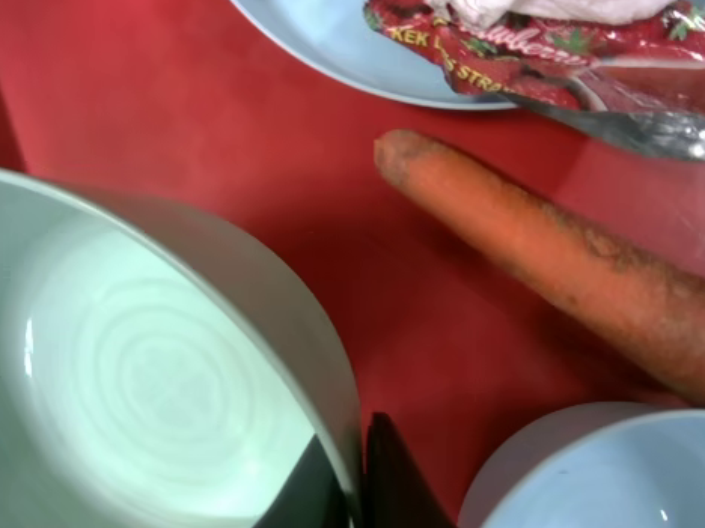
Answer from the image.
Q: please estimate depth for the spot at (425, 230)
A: 0.162 m from the camera.
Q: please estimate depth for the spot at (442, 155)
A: 0.144 m from the camera.
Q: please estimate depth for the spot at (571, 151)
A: 0.159 m from the camera.
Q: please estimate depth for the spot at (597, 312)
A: 0.137 m from the camera.
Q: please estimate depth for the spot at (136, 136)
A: 0.165 m from the camera.
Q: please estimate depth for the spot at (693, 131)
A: 0.112 m from the camera.
